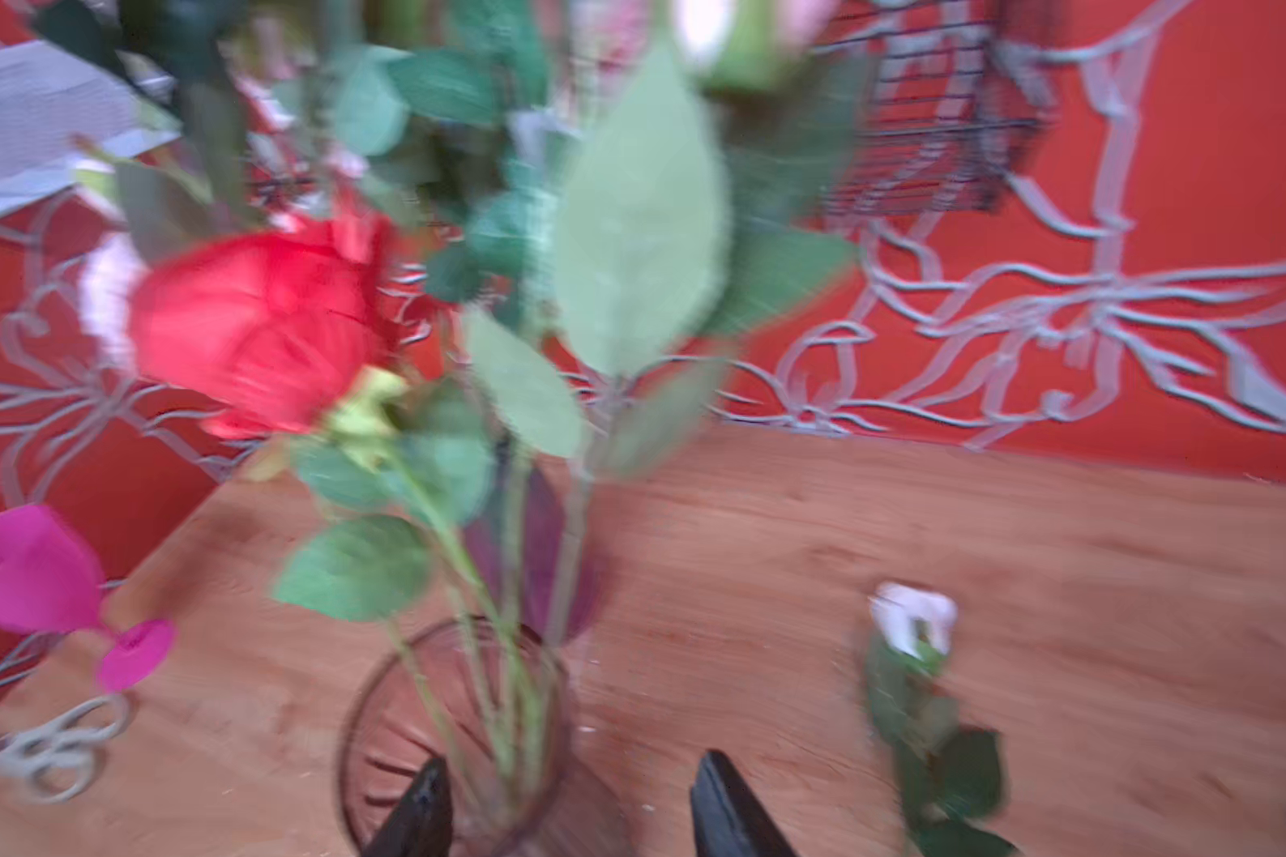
Operator: What does the flower at pixel column 257, row 326 measure across?
Robot: ~64 millimeters.
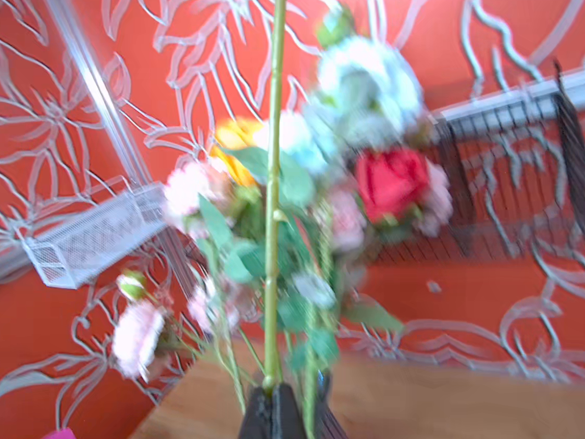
Operator: What does the red rose at pixel column 393, row 173 measure across?
Robot: ~51 millimeters.
